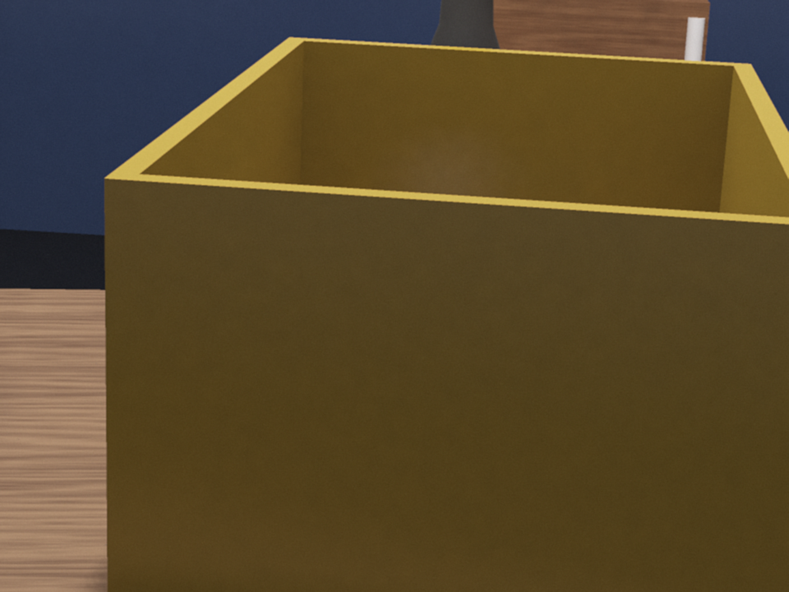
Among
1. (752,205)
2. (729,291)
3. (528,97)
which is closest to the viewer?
(729,291)

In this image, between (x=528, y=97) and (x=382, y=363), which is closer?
(x=382, y=363)

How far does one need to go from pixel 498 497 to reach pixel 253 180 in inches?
10.78

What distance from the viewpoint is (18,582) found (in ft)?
2.24

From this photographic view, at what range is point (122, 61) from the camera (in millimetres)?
4409

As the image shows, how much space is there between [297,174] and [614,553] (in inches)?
15.97

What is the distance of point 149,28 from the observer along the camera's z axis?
4379mm

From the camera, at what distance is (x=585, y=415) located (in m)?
0.62

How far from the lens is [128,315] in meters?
0.63

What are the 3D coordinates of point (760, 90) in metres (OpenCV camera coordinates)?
(0.185, -0.104, 0.867)

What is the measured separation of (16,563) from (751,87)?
0.44 m

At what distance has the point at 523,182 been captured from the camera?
0.98 meters

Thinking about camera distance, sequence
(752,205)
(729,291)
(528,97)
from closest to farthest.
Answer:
(729,291) → (752,205) → (528,97)

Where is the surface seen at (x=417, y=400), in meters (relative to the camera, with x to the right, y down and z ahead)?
(0.009, 0.038, 0.626)

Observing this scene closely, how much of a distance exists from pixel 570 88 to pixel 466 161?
7.2 centimetres

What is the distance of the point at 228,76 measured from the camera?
14.428 ft

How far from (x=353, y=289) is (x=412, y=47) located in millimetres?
372

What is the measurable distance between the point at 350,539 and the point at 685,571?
12.5 cm

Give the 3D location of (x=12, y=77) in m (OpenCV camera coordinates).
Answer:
(-0.990, -0.566, 4.445)

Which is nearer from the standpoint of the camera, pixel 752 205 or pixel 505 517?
pixel 505 517

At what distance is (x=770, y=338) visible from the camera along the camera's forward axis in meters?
0.60

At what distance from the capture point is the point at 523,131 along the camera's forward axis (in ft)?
3.17
